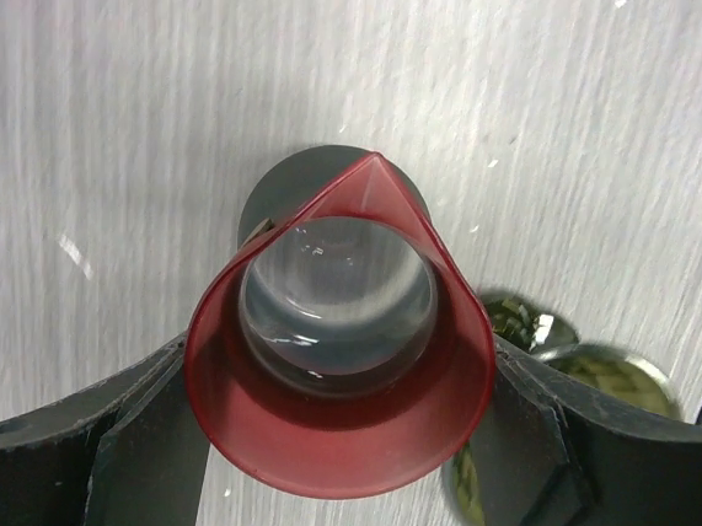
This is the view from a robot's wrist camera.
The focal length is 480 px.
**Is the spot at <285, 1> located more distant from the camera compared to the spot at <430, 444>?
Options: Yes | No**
Yes

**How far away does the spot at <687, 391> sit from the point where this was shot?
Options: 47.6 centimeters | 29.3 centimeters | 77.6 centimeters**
29.3 centimeters

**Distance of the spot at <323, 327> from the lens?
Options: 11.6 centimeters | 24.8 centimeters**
24.8 centimeters

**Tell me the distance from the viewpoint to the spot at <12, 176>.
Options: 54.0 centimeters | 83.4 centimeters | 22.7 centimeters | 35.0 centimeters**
22.7 centimeters

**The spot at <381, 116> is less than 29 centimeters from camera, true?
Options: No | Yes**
Yes

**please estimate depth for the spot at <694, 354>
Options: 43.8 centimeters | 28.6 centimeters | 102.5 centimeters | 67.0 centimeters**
28.6 centimeters

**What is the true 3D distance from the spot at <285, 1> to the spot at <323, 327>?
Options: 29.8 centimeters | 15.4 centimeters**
15.4 centimeters

